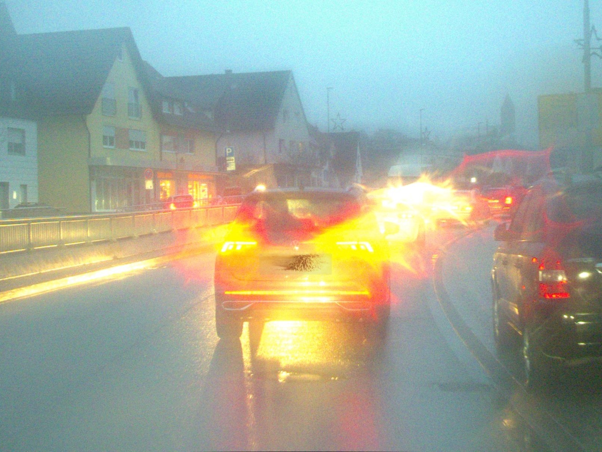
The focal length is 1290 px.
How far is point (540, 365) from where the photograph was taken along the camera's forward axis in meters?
9.69

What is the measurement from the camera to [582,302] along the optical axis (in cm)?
911

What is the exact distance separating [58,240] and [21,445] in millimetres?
17741

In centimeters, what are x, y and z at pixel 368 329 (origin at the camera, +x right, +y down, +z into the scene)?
(65, 100, 1254)

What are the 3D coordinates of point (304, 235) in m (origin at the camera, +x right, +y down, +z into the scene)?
(0.04, 0.09, 12.67)

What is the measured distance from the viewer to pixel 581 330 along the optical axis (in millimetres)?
9098

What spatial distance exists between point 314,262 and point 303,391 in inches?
103

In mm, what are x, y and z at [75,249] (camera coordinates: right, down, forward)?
(-4612, 468, 26333)

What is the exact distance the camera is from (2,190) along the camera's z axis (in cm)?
7131

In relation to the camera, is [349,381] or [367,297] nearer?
[349,381]

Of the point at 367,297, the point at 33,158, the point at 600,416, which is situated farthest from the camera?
the point at 33,158

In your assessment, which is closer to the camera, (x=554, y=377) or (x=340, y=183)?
(x=554, y=377)

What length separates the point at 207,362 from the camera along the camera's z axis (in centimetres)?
1247

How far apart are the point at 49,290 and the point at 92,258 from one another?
606 cm

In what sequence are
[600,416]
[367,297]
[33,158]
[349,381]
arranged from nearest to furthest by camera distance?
[600,416]
[349,381]
[367,297]
[33,158]

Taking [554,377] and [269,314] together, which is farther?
[269,314]

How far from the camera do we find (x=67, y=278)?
77.3ft

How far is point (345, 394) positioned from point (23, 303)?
9.46 metres

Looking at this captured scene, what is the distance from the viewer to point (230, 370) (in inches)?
472

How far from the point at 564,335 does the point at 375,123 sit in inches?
167

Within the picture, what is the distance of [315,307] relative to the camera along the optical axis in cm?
1257

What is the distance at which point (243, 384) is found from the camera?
10.9m

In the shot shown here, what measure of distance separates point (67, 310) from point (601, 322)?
30.6ft
